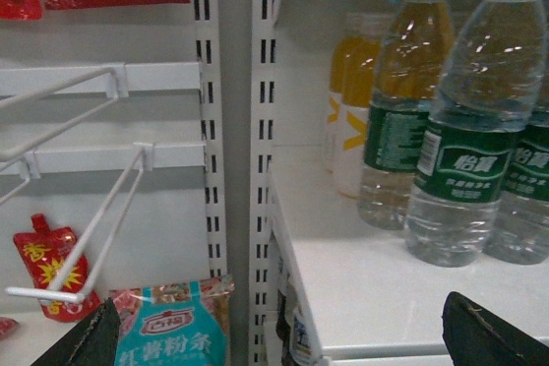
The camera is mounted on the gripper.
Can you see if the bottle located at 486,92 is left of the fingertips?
no
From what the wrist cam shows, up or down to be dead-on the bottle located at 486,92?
up
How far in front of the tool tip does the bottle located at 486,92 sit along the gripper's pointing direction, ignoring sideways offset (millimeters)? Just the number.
202
